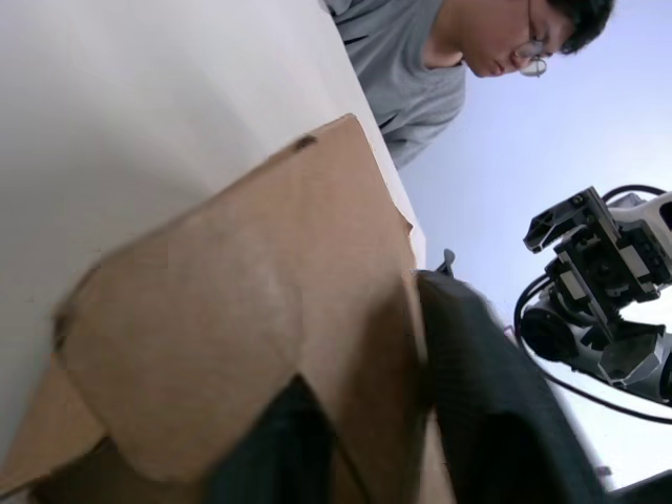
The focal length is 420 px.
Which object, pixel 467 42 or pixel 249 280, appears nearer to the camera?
pixel 249 280

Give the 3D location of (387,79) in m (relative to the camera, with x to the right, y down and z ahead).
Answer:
(0.110, -0.366, 0.879)

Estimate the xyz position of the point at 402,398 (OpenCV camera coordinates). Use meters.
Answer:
(0.012, 0.026, 0.074)

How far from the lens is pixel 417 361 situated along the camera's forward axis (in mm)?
79

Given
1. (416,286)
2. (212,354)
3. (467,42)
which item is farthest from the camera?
(467,42)

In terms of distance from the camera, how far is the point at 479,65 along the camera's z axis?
82.2 cm

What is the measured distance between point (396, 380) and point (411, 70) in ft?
2.963

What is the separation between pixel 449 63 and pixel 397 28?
130 mm

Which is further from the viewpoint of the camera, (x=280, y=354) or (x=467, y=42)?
(x=467, y=42)

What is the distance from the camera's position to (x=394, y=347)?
0.078m

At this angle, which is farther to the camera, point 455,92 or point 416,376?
point 455,92

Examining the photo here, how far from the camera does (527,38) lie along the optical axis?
0.755 meters

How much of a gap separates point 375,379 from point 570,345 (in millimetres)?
331

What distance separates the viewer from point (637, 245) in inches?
9.30

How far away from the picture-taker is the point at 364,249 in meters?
0.084

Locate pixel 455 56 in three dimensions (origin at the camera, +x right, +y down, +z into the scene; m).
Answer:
(0.244, -0.400, 0.843)

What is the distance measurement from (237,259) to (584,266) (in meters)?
0.263

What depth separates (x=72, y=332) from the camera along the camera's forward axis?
0.214 feet

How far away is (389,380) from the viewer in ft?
0.243

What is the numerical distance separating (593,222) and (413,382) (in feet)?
0.745

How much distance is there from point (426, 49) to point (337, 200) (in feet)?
2.868

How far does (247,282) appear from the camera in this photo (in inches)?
2.51

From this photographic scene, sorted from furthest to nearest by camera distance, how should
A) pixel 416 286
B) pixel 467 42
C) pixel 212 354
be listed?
pixel 467 42
pixel 416 286
pixel 212 354
